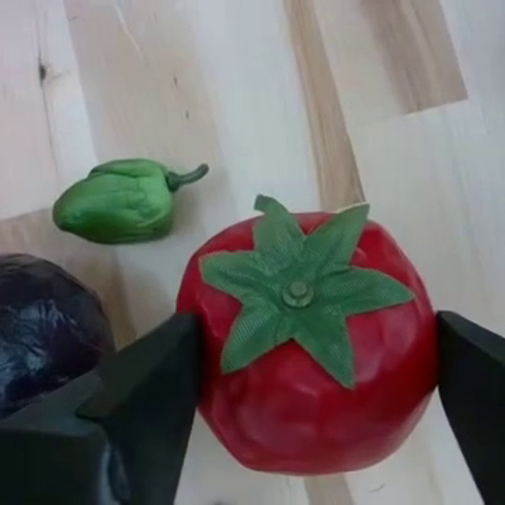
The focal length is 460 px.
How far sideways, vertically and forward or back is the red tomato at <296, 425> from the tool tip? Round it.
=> left 1 cm, down 1 cm, back 2 cm
